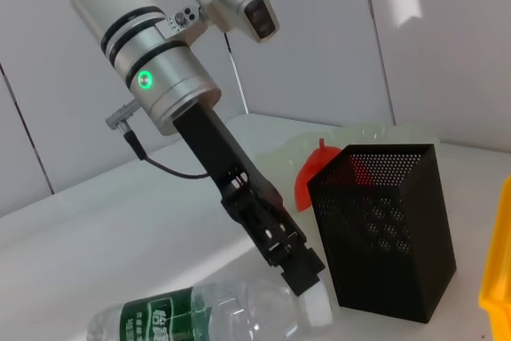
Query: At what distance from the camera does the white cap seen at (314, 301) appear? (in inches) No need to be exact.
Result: approximately 15 inches
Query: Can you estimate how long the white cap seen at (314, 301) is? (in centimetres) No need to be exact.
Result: approximately 3 centimetres
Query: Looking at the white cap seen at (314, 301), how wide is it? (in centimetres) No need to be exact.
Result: approximately 2 centimetres
